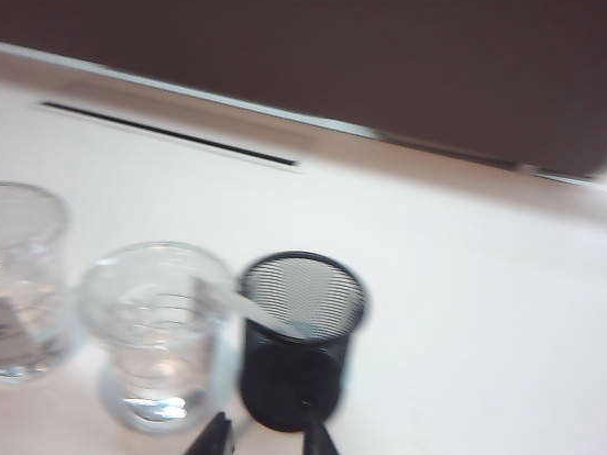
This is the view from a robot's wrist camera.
Which is closest to the camera between the point at [514, 297] and the point at [32, 80]? Use a full sentence.
Answer: The nearer to the camera, of the point at [514, 297] and the point at [32, 80], is the point at [514, 297].
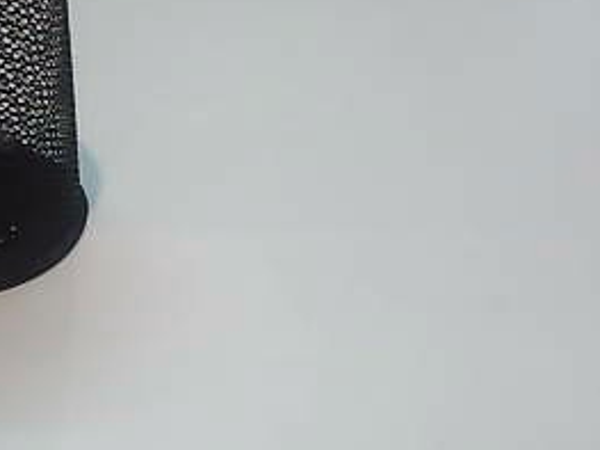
Which is closest to the camera between the point at [163, 103] and the point at [546, 291]? Use a full sentence.
Answer: The nearer to the camera, of the point at [163, 103] and the point at [546, 291], is the point at [546, 291].
